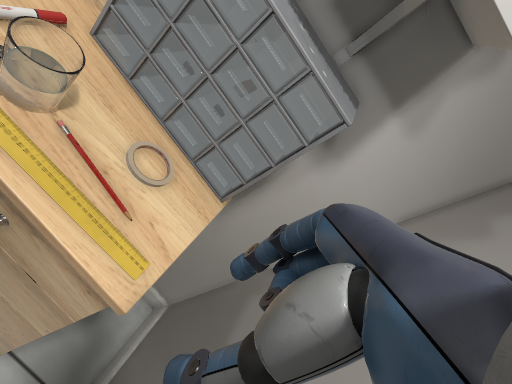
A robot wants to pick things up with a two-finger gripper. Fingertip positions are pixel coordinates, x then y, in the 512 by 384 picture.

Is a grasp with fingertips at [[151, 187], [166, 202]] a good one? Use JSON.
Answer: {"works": false, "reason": "finger_hits_object"}

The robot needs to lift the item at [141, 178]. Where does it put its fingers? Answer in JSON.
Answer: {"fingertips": [[159, 172], [173, 187]]}

